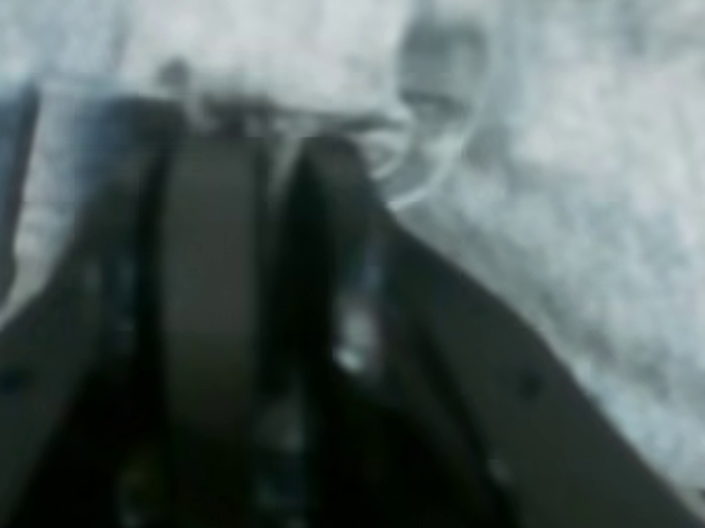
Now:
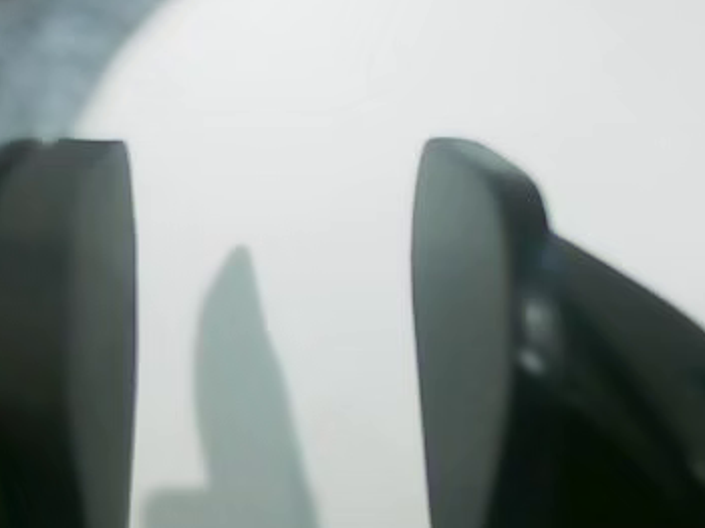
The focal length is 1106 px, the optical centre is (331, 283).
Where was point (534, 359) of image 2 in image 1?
on the gripper
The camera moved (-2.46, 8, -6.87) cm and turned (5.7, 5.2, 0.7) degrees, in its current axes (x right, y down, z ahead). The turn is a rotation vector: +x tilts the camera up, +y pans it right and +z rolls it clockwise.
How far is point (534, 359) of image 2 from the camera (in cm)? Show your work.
Match in image 1: it moves with the camera, so can't triangulate
Depth ≈ 8.4 cm
